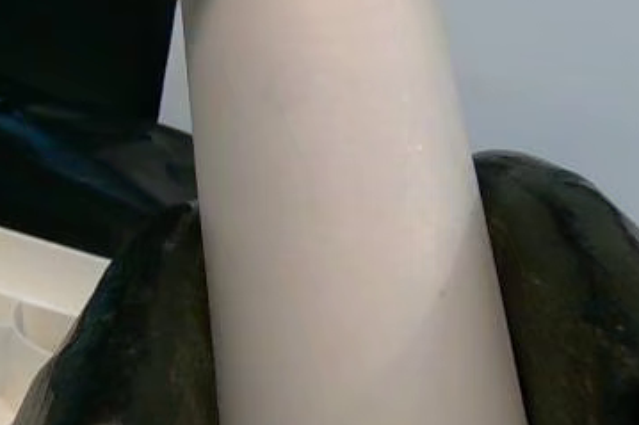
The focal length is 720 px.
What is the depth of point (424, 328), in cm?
6.8
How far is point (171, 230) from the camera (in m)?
0.082
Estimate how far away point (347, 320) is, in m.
0.068
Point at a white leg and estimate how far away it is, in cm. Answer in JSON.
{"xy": [372, 415], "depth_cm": 6.6}
